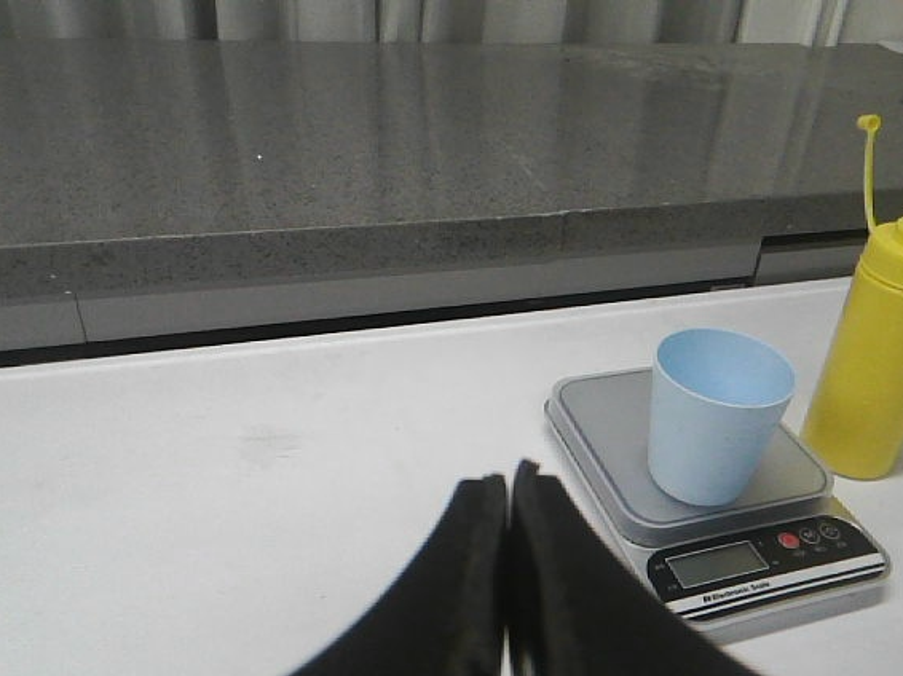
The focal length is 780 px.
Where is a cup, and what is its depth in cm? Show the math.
Position in the image: (720, 381)
Endpoints: (682, 499), (737, 334)
Size in the image = √((737 - 682)² + (499 - 334)²) = 174 px
Real size ≈ 10.0 cm
Depth = focal length × real size / size in the image = 780 × 10.0 / 174 = 44.8 cm
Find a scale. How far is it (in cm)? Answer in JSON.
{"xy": [777, 558], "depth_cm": 44.5}
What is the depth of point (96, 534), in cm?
45.4
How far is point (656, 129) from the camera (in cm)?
86.6
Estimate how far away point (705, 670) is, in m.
0.069
